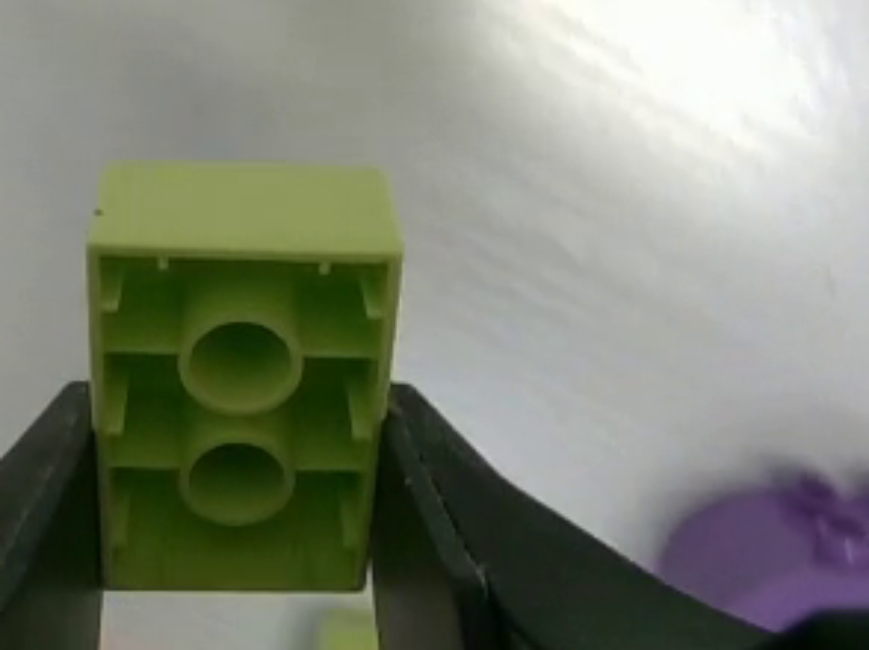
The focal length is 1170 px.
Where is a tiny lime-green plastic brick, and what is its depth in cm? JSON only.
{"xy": [243, 276], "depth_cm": 11.7}
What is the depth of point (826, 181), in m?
0.201
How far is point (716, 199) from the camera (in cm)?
20.3
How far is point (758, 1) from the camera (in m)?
0.193
